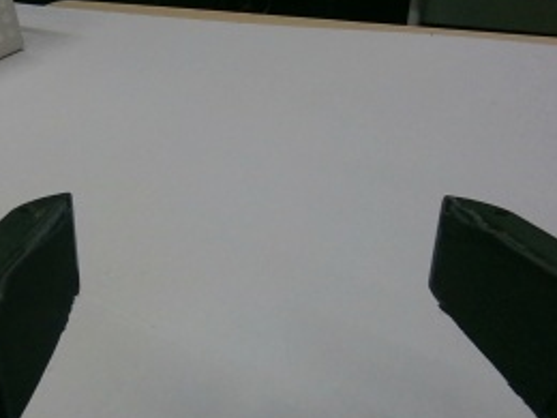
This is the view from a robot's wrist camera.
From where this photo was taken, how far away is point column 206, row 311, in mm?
200
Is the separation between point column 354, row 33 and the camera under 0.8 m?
yes
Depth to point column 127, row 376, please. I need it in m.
0.175
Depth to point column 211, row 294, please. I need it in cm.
20.7
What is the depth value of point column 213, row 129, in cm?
32.2
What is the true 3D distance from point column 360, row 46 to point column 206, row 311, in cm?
32.1
